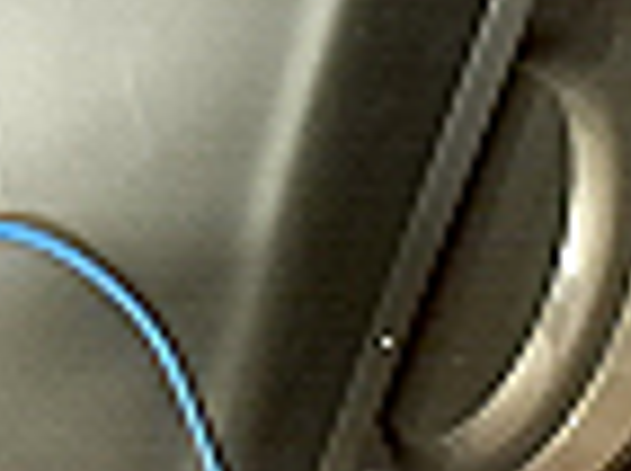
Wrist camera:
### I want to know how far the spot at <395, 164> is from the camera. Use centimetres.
Estimated at 21.1 cm.

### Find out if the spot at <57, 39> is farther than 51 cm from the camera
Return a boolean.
False

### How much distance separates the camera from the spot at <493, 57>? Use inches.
7.8 in.

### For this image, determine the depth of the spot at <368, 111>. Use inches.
Roughly 8.7 in from the viewpoint.

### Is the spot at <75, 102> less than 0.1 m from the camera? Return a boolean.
False

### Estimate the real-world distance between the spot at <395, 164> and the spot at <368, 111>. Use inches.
Somewhere around 0.7 in.

